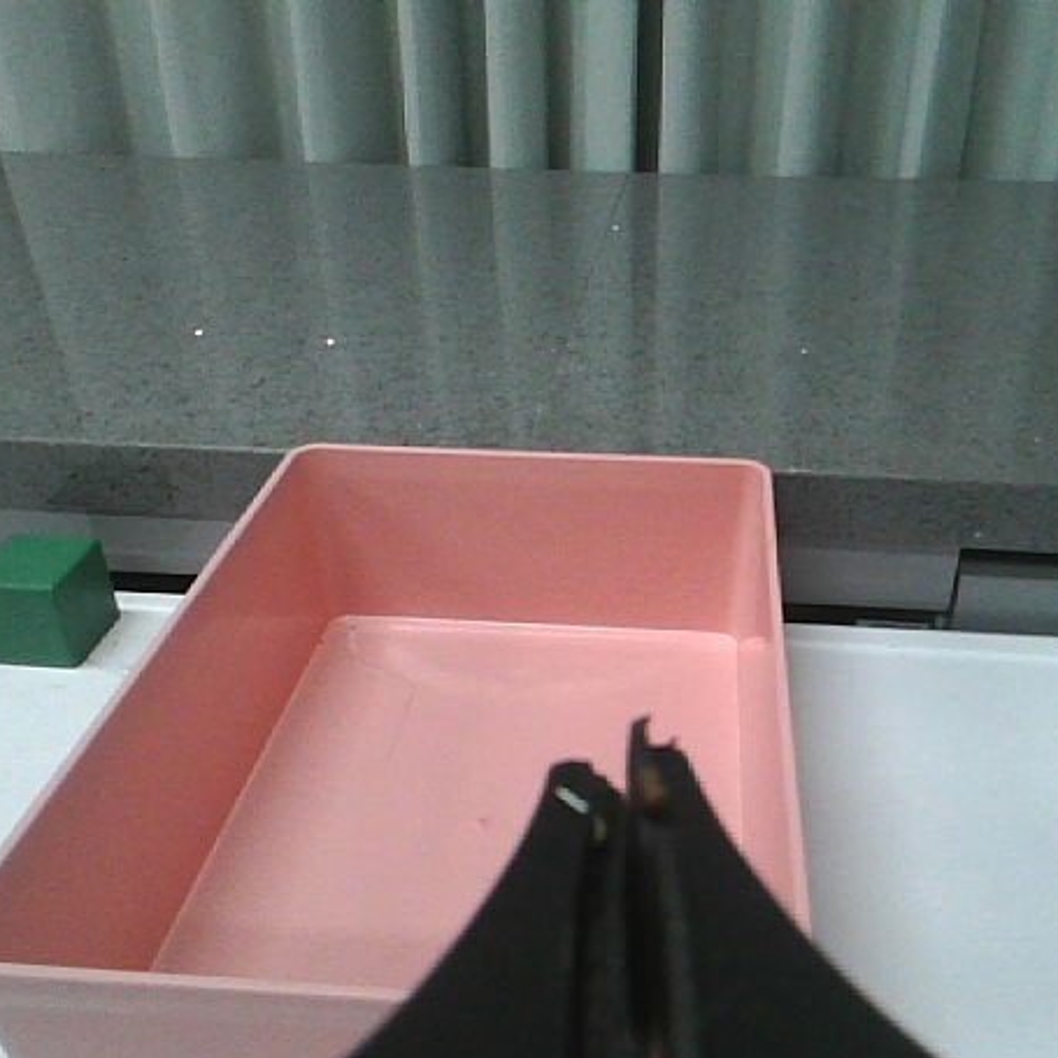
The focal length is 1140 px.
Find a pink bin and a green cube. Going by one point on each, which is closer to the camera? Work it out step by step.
Pink bin: at (294, 803), depth ≈ 49.7 cm
Green cube: at (40, 603), depth ≈ 56.9 cm
Depths: 49.7 < 56.9
Closer: pink bin
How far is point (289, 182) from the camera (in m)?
1.08
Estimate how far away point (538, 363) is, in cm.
70.1
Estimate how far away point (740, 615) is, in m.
0.57
